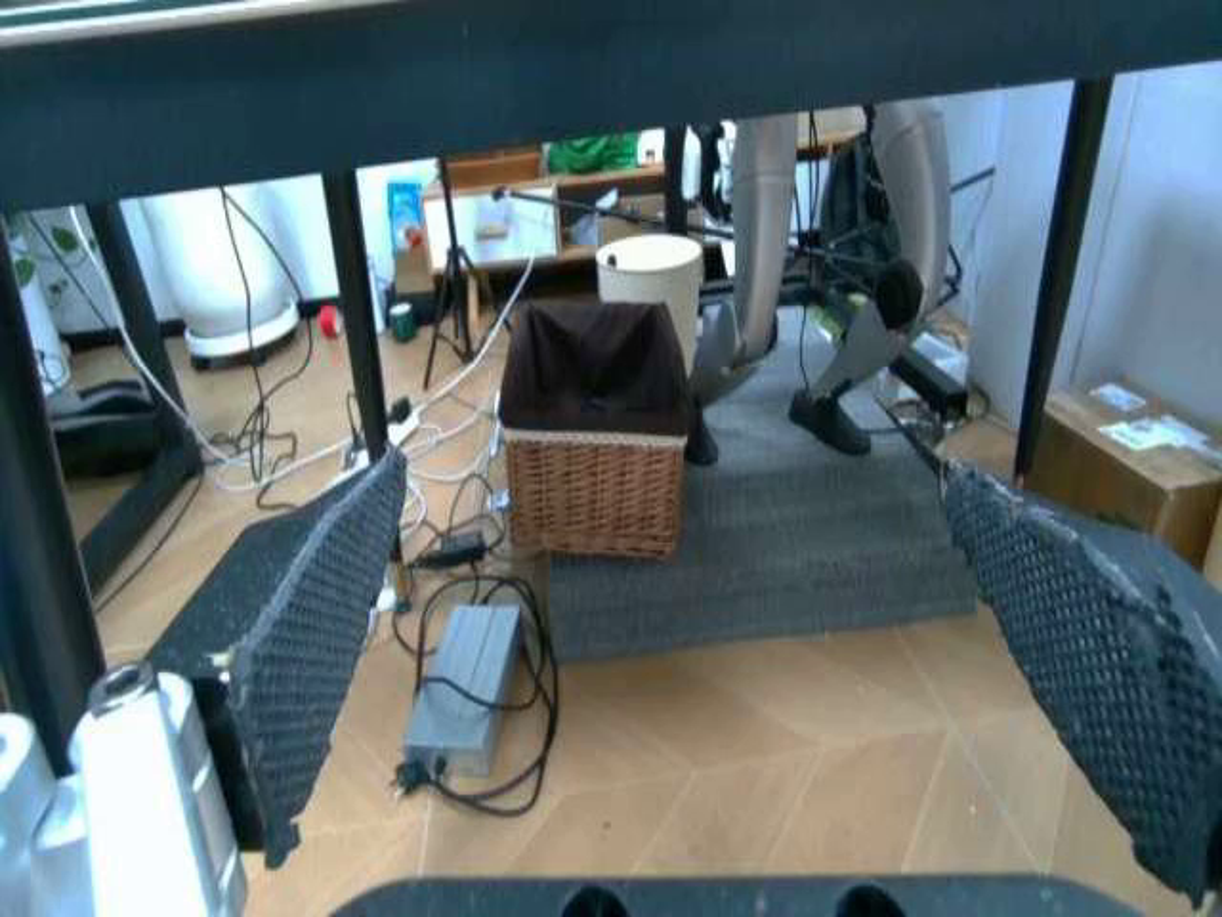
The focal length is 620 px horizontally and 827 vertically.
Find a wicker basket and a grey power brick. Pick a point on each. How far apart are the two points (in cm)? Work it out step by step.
Wicker basket: at (592, 491), depth ≈ 104.7 cm
Grey power brick: at (451, 726), depth ≈ 96.1 cm
Offset in the image plane ≈ 35.0 cm
Depth offset = 104.7 − 96.1 = 8.6 cm
Distance = √(offset in the image plane² + depth offset²) = √(35.0² + 8.6²) = 36.0 cm
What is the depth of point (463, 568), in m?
1.31
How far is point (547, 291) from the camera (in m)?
2.41
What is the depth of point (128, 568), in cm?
141.5
